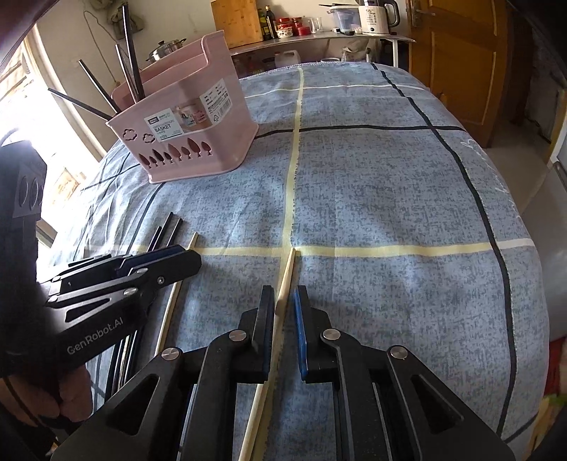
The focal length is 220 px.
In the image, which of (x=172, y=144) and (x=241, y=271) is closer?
(x=241, y=271)

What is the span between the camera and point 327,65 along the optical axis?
35.8 centimetres

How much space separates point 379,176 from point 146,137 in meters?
0.239

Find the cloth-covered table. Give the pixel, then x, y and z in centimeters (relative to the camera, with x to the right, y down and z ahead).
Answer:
(372,177), at (7.4, -4.9, 16.3)

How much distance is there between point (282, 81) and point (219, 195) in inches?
12.14

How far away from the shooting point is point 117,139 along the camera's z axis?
3.534 ft

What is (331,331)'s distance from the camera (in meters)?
0.081

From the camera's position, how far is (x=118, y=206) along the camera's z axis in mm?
242

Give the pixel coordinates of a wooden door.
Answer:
[461,60]

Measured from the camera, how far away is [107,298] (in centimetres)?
7.5

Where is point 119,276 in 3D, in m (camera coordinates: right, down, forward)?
(-0.111, 0.026, 0.118)

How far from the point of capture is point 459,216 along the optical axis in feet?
0.412

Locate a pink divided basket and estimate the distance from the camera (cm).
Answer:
[191,138], 18.7 cm

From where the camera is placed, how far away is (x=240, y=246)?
6.23 inches

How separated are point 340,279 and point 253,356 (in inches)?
2.98

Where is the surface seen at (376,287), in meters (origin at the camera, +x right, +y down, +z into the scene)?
(0.057, 0.029, 0.120)

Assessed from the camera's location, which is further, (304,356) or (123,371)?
(123,371)

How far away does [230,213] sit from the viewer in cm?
18.0

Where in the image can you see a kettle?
(375, 17)

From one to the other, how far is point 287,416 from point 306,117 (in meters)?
0.289

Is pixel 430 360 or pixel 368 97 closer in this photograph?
pixel 430 360
